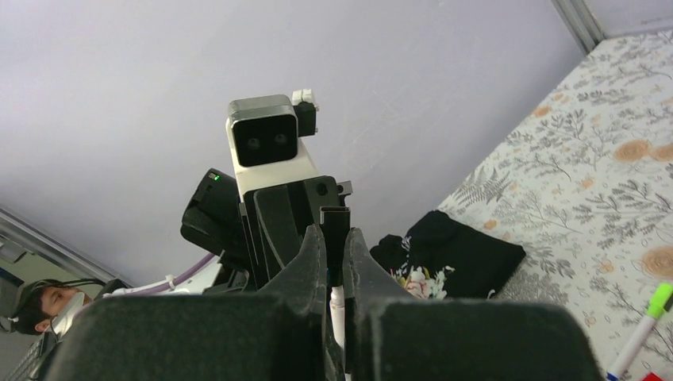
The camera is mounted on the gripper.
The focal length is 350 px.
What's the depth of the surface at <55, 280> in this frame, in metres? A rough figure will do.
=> approx. 0.64 m
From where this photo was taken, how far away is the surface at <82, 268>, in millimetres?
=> approx. 646 mm
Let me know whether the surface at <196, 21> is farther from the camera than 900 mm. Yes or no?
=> no
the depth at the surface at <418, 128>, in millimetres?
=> approx. 713 mm
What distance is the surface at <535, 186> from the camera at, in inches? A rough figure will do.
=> approx. 22 in
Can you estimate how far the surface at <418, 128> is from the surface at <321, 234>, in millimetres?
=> approx. 626 mm
